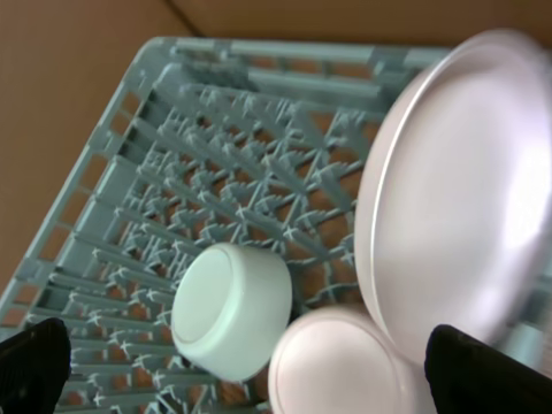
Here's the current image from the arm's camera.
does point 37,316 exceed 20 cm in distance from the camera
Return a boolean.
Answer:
true
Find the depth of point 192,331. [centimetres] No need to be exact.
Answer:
29 cm
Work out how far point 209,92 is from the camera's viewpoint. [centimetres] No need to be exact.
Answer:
50 cm
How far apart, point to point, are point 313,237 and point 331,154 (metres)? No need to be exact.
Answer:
0.09 m
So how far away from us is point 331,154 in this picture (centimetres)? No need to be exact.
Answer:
40 cm
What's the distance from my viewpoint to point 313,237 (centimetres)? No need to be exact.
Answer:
37 cm
